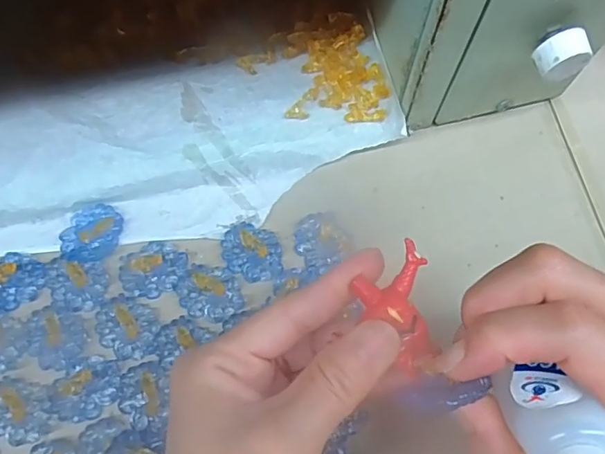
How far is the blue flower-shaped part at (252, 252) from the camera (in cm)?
29.8
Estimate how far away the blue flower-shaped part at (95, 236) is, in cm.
29.5
